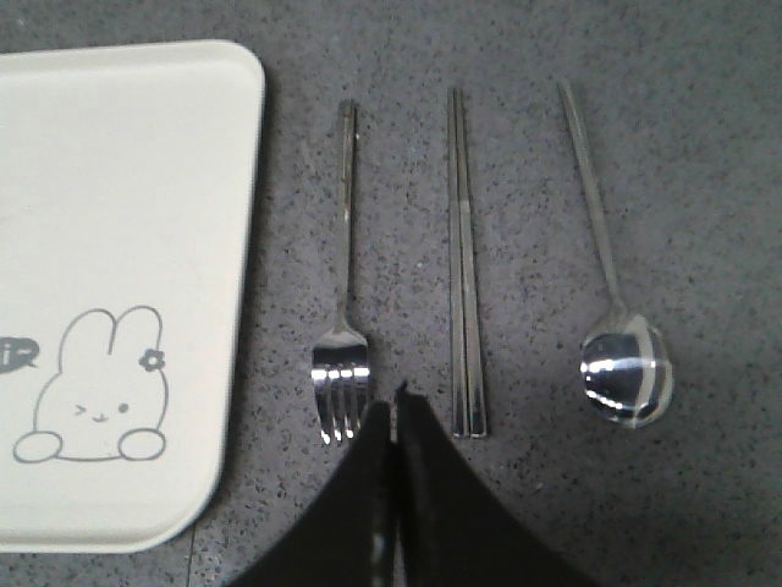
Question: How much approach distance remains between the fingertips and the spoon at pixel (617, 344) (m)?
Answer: 0.136 metres

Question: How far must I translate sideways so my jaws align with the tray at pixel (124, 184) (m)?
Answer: Left: 0.143 metres

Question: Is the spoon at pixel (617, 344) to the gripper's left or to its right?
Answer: Right

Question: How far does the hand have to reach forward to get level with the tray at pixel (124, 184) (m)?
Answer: 0.216 metres

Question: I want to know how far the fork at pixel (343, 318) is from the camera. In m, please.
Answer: 0.275 metres

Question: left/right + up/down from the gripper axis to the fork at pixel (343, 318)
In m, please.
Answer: Left: 0.024 metres / down: 0.042 metres

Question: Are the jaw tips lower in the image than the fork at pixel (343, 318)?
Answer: Yes

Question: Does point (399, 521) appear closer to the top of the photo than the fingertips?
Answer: No

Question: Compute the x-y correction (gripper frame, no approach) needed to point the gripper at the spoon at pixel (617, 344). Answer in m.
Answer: Right: 0.095 metres / down: 0.046 metres

